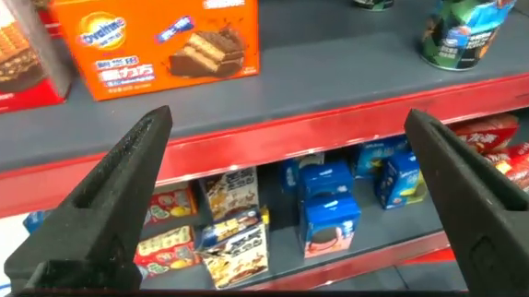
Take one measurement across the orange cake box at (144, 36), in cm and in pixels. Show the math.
Physical size: about 17.0 cm
Opposite edges: (68, 46), (256, 23)
Apparent size = sqrt((256 - 68)^2 + (46 - 23)^2) = 189 px
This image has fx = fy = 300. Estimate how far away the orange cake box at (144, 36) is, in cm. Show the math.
Distance = focal length * physical size / apparent size = 300 * 17.0 / 189 = 27.0 cm
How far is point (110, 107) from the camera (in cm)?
30.1
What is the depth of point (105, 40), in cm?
26.7
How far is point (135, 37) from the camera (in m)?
0.273
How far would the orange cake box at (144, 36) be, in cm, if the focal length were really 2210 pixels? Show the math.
Distance = focal length * physical size / apparent size = 2210 * 17.0 / 189 = 198.8 cm
